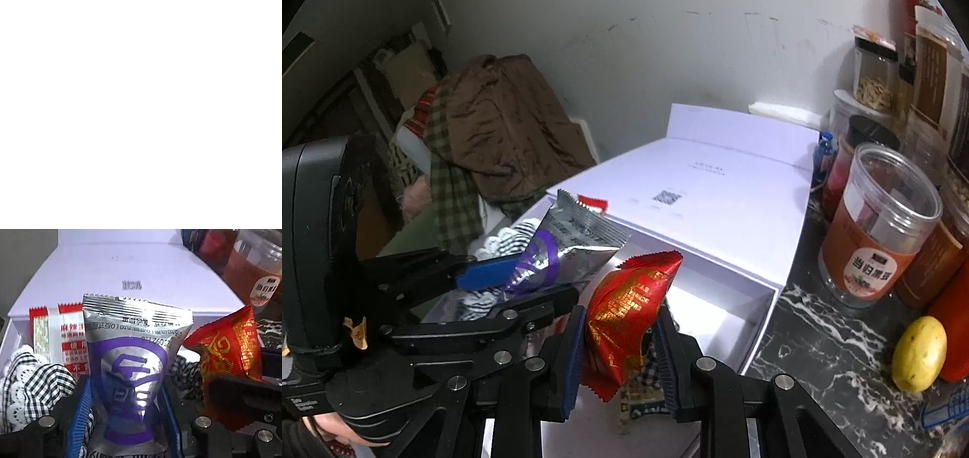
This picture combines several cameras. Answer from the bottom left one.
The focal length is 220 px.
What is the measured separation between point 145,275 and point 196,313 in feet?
0.261

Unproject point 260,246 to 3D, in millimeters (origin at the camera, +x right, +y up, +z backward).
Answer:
(142, 109, -203)

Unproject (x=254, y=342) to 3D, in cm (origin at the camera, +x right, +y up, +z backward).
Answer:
(6.6, 0.0, -11.3)

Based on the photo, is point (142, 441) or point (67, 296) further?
point (67, 296)

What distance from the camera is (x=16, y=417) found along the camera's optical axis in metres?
0.099

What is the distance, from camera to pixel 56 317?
161 millimetres

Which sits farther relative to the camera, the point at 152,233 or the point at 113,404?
the point at 152,233

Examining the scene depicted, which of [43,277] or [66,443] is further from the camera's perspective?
[43,277]

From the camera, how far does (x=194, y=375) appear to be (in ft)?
0.544

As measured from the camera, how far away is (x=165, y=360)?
0.346 feet

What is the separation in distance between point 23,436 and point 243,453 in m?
0.081

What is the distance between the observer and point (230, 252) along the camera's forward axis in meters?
0.279

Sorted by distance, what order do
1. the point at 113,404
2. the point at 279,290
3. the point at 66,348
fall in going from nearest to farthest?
the point at 113,404 < the point at 66,348 < the point at 279,290

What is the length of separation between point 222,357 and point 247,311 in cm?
3.4

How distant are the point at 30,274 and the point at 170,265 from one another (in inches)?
17.39

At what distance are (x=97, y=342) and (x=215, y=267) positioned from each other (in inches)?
10.88

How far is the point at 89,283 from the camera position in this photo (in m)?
0.203

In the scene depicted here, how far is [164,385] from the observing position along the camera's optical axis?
0.105m

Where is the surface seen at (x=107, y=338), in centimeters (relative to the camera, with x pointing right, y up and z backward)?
(-1.7, 0.2, -10.6)

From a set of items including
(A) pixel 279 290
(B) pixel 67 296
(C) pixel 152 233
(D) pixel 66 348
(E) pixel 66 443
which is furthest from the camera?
(C) pixel 152 233

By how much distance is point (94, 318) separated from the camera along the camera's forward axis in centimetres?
11.1

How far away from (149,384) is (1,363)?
11.7 cm

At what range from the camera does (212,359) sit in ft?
0.388
